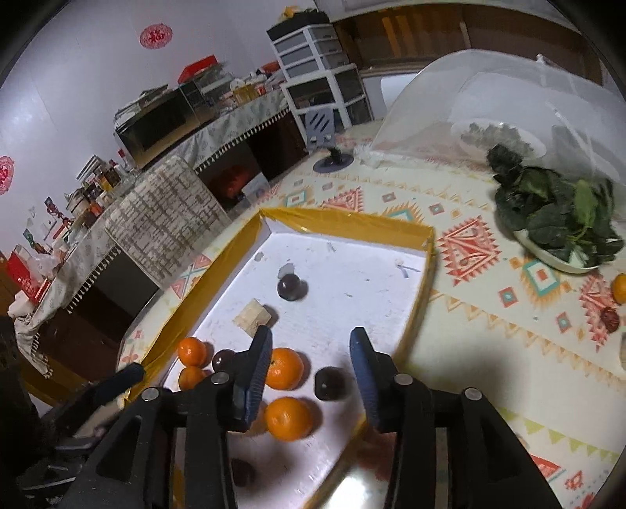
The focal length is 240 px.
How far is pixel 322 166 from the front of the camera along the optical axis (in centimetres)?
43.8

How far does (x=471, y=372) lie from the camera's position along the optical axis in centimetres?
14.4

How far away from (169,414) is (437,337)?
193mm

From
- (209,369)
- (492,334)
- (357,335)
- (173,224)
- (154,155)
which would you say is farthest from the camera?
(154,155)

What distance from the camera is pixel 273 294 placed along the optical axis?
267 millimetres

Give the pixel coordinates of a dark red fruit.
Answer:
[610,318]

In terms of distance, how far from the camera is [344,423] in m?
0.16

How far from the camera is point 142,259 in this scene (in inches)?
28.80

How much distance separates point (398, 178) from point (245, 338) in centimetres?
30.9

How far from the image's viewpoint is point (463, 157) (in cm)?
29.7

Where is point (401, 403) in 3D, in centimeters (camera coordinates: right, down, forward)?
(2.9, 4.2, 6.3)

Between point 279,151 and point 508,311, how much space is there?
5.656 ft

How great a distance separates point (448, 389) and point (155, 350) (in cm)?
29.7

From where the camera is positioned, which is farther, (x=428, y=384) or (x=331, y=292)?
(x=331, y=292)

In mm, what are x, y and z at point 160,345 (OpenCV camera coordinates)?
(-175, 88, 233)

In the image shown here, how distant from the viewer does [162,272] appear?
79.7 centimetres

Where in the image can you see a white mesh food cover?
[490,97]

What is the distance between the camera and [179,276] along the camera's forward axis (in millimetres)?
374
